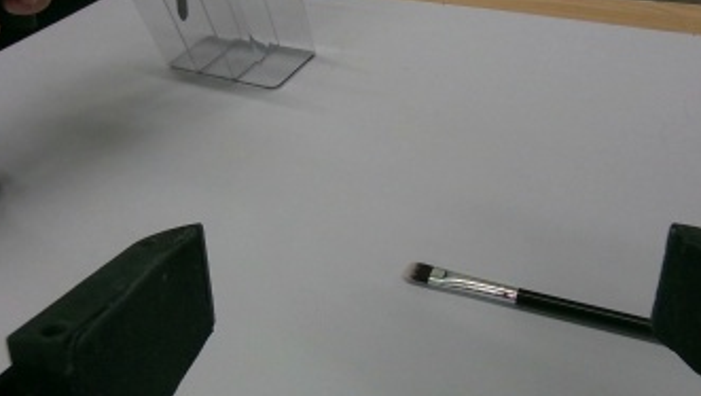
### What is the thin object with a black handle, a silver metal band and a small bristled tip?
A small cosmetic or paint brush

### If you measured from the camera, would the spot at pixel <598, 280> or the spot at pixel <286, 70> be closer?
The spot at pixel <598, 280>

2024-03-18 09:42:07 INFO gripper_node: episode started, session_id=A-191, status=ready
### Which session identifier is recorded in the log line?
A-191

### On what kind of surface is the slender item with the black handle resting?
A plain, pale grey surface

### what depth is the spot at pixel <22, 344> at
Approx. 0.058 m

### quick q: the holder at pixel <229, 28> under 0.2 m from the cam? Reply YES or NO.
NO

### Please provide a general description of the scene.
Two dark gripper jaws frame a view of a pale grey surface, on which a small brush lies at the right. A clear, transparent container with dividers stands towards the upper left. A strip of light wood-coloured material is visible along the top edge at the right.

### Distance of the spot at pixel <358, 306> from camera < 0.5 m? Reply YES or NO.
YES

